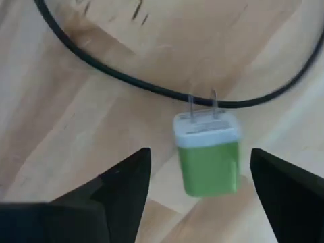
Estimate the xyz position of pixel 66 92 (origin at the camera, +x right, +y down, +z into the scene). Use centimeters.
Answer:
(-5.2, -1.6, 12.6)

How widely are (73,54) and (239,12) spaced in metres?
0.09

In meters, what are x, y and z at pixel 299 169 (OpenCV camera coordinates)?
(0.050, 0.018, 0.076)

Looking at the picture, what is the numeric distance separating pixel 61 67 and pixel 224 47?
0.09 m

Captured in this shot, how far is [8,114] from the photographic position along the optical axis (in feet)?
0.43

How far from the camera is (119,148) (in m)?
0.14

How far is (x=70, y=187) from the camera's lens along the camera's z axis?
15.1 centimetres

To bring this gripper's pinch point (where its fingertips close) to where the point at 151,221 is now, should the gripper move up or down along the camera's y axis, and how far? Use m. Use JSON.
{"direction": "down", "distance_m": 0.056}

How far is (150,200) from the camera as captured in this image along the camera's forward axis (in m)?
0.15

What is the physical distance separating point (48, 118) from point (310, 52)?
15.2 centimetres

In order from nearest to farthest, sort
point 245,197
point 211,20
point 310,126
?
point 211,20 < point 310,126 < point 245,197

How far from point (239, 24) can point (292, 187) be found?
82mm

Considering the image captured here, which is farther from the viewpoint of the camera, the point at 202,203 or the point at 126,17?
the point at 202,203

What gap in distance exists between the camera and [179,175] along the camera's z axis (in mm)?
145

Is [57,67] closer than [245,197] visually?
Yes

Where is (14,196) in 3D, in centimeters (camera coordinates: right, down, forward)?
(-9.9, 5.1, 15.6)

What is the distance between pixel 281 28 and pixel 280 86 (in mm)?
31

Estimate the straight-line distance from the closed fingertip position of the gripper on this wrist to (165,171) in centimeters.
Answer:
4.3

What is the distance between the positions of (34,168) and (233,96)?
5.18 inches

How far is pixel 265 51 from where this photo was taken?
0.11 metres

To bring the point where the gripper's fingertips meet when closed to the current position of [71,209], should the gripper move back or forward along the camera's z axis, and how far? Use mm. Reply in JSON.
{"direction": "back", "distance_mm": 64}

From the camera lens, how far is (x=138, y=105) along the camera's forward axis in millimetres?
126

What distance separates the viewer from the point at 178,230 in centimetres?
16.5

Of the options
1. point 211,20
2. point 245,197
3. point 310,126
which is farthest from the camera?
point 245,197

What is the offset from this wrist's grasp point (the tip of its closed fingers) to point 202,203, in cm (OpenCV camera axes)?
(0.9, 4.1, 4.6)

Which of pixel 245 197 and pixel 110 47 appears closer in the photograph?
pixel 110 47

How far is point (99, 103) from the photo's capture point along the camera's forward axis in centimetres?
12.7
